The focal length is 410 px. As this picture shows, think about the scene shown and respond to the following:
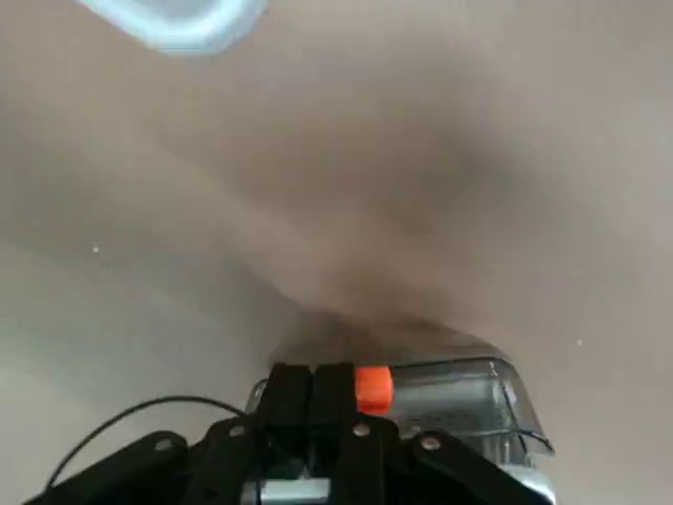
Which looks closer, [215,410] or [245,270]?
[245,270]

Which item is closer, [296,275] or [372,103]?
[372,103]

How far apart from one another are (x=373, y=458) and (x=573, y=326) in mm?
131

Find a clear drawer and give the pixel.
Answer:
(467, 395)

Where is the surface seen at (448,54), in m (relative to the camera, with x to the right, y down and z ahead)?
(0.036, -0.063, 0.130)

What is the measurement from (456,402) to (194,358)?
0.428 feet

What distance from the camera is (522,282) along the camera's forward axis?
6.62 inches

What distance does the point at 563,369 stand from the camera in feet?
0.621

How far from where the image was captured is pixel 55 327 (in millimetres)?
206

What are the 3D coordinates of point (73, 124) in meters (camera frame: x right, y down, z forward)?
(-0.099, -0.048, 0.153)

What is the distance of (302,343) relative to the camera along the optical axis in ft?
0.642

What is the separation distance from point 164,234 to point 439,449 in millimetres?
136

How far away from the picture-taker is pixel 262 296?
0.184 metres

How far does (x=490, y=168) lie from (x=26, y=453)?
0.326 m

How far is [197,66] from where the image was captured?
0.455 feet

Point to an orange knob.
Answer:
[373, 387]

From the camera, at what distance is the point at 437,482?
90 millimetres

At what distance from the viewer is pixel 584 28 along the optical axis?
123 millimetres

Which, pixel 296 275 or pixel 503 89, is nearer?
pixel 503 89
